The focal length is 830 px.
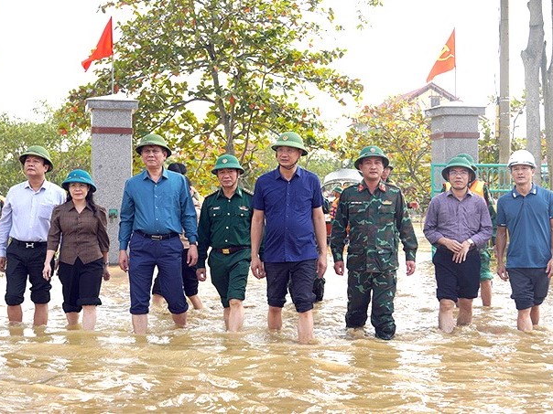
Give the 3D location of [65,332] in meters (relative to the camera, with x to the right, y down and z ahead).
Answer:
(-1.96, 1.16, 7.76)

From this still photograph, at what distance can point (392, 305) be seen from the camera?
761 centimetres

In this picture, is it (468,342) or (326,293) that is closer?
(468,342)

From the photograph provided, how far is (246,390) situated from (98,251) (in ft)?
9.25

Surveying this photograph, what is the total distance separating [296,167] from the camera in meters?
7.34

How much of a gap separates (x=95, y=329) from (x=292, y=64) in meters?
8.62

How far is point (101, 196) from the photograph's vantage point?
547 inches

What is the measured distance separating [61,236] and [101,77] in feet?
29.1

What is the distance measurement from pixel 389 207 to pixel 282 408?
10.1ft

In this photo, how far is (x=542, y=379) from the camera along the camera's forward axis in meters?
5.92

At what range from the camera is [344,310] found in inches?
386

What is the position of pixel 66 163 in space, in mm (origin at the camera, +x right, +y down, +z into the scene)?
(-9920, -2075, 39472)

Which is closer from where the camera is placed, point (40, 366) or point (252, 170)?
point (40, 366)

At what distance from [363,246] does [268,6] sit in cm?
902

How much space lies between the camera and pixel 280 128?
52.8ft

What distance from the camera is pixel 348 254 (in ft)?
26.2

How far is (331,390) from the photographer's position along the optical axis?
548cm

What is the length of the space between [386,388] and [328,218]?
13.7 metres

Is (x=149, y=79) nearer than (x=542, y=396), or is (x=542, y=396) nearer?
(x=542, y=396)

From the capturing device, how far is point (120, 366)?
6.14 meters

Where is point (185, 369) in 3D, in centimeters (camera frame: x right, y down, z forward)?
(-66, 118, 605)

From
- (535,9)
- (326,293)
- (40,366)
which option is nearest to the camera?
(40,366)

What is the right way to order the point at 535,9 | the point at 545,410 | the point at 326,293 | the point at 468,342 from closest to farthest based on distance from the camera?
the point at 545,410 → the point at 468,342 → the point at 326,293 → the point at 535,9
